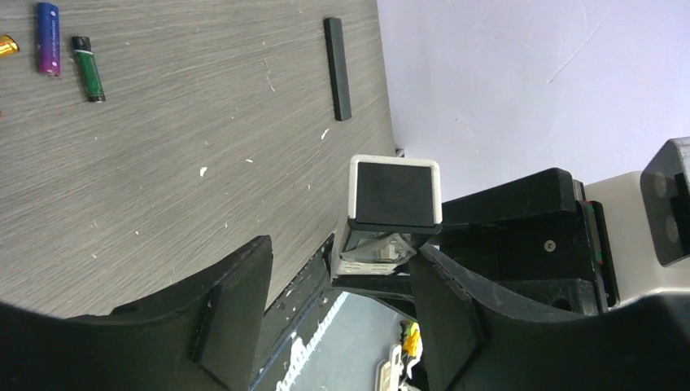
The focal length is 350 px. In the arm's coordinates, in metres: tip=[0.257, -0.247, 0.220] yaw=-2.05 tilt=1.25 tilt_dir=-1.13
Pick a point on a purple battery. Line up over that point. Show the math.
Purple battery: pixel (49, 59)
Where the gripper would land: (81, 219)
Gap right in the image ~ -0.023 m
Gap up in the image ~ 0.103 m
Image right, in the arm's axes = (cos(yaw), sin(yaw)) = (cos(-2.05), sin(-2.05)) = (-0.461, -0.887)
Image up, in the arm's axes = (-sin(yaw), cos(yaw)) = (0.887, -0.461)
Move = gap right * image right + gap up * image up = -0.023 * (-0.461, -0.887) + 0.103 * (0.887, -0.461) = (0.102, -0.027) m
Target = tip + move = (0.257, -0.247) + (0.102, -0.027) = (0.359, -0.274) m
Length of the move = sqrt(0.102**2 + (-0.027)**2) = 0.106 m
Lined up already (within 0.02 m)? 0.106 >= 0.02, so no
